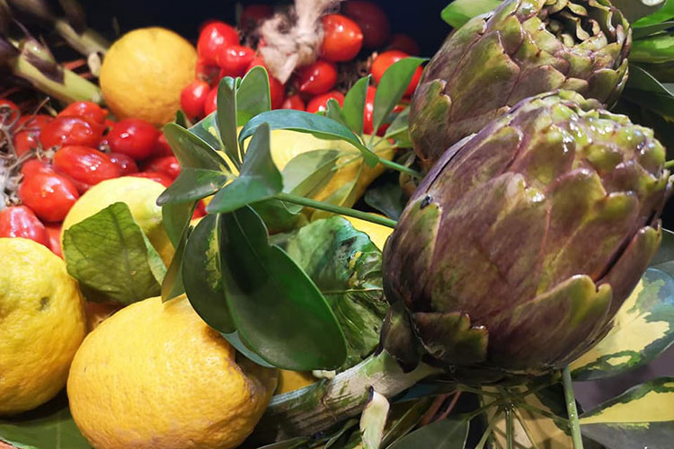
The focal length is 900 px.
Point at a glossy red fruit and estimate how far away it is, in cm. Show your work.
Position in the image: (84, 166)
Opposite edges: (53, 159), (120, 174)
Apparent span = √((120 - 53)² + (174 - 159)²) = 69 px
Real span ≈ 4.4 cm
Depth = focal length × real span / apparent span = 900 × 4.4 / 69 = 57.4 cm
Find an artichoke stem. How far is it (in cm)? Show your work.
Position in the image: (335, 398)
Opposite edges: (251, 437), (434, 367)
Apparent span = √((434 - 251)² + (437 - 367)²) = 196 px
Real span ≈ 8.9 cm
Depth = focal length × real span / apparent span = 900 × 8.9 / 196 = 40.9 cm
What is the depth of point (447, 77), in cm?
43.9
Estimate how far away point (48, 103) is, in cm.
68.4
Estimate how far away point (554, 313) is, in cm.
32.5
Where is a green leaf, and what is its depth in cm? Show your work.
Position in the image: (276, 300)
Opposite edges: (224, 215), (321, 368)
Apparent span = √((321 - 224)² + (368 - 215)²) = 181 px
Real span ≈ 7.3 cm
Depth = focal length × real span / apparent span = 900 × 7.3 / 181 = 36.3 cm
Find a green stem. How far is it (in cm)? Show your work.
Position in the image: (335, 209)
Opposite edges: (276, 195), (395, 224)
Apparent span = √((395 - 276)² + (224 - 195)²) = 122 px
Real span ≈ 5.5 cm
Depth = focal length × real span / apparent span = 900 × 5.5 / 122 = 40.6 cm
